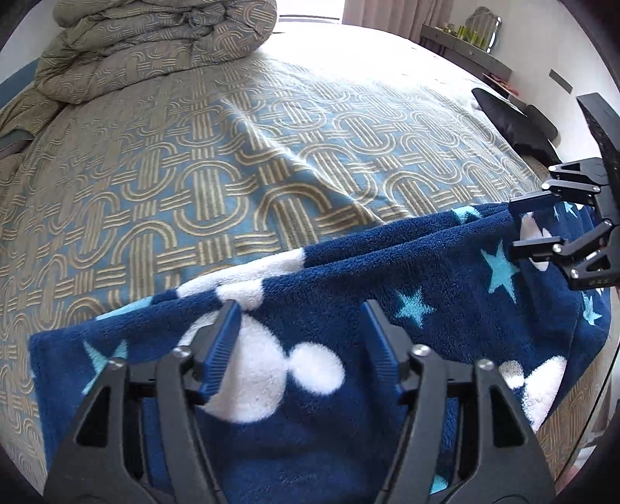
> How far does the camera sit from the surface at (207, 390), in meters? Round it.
0.07 meters
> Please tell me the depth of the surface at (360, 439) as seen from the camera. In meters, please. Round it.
0.09 meters
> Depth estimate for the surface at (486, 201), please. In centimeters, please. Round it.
21 centimeters
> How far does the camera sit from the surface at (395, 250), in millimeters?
151 millimeters
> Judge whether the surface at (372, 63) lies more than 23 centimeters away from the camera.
yep
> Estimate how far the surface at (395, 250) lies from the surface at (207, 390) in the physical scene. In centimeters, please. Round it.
14 centimeters
